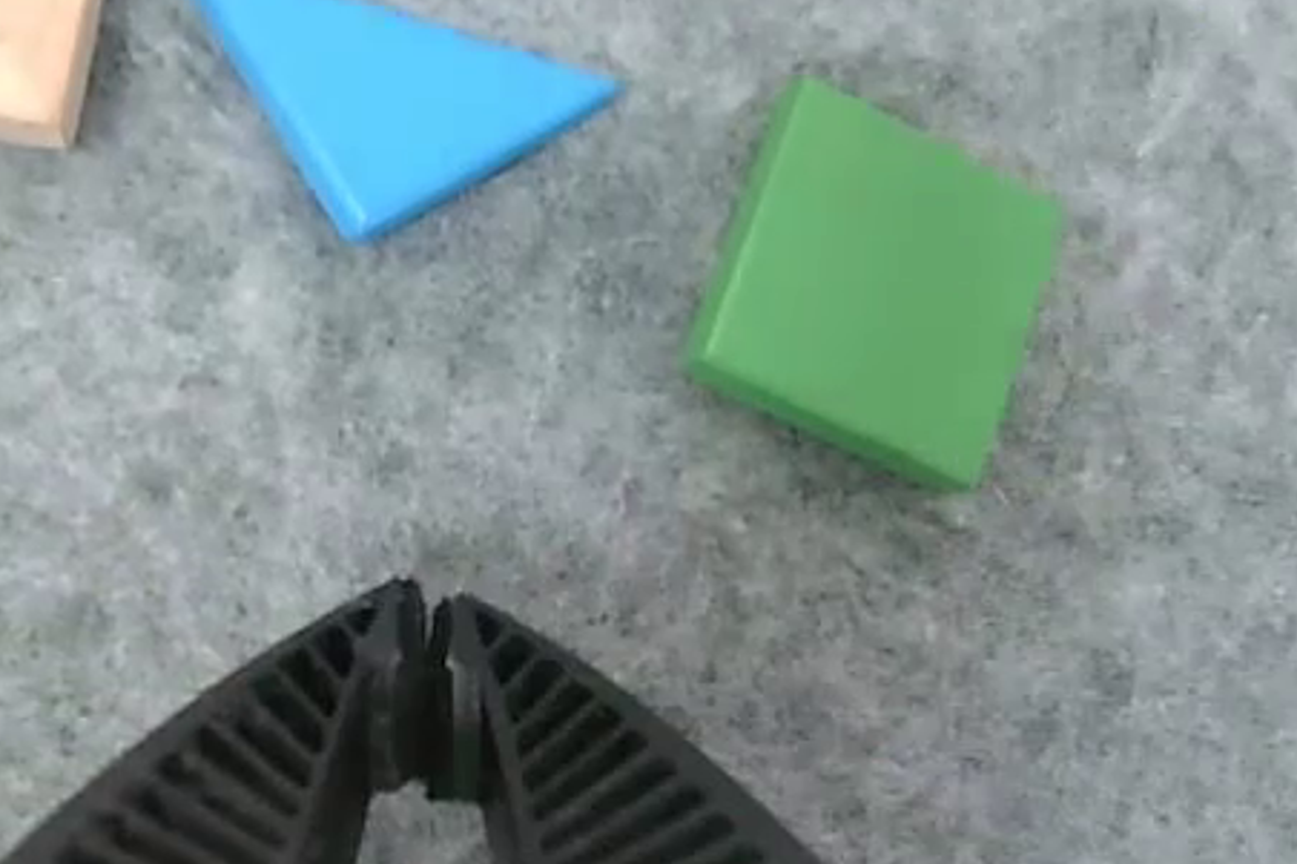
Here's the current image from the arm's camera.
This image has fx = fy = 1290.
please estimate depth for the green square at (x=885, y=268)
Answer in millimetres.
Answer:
143 mm.
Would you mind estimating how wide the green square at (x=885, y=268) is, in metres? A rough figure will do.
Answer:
0.04 m.
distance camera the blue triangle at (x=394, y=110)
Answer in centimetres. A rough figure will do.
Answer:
14 cm.
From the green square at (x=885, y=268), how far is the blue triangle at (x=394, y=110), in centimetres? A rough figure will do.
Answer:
6 cm.
